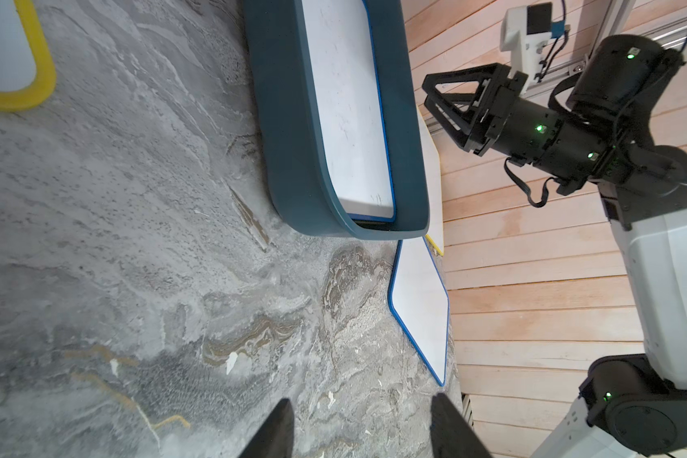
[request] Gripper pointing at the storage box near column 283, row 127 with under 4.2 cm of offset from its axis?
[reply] no
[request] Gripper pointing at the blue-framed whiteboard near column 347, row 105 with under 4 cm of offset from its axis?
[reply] no
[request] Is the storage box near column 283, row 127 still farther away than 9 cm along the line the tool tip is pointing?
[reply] yes
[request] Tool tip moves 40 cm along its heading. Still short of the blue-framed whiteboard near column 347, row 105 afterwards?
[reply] no
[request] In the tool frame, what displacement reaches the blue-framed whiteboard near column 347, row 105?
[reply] left 1.8 cm, up 8.5 cm, forward 28.2 cm
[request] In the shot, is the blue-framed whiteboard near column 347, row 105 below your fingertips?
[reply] no
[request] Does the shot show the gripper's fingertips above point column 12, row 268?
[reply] no
